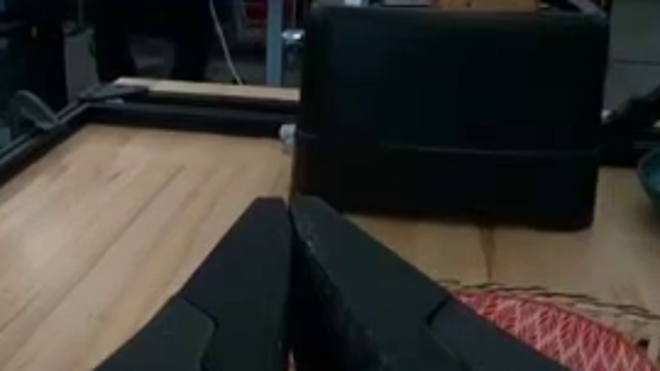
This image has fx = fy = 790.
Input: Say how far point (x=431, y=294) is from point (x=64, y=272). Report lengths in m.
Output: 0.466
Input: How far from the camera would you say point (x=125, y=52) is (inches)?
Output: 136.4
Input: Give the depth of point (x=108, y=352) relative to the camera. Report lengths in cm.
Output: 42.5
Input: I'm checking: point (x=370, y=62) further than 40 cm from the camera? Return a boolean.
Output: true
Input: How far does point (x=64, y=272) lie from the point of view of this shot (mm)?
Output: 505
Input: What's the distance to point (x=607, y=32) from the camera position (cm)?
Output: 54.6
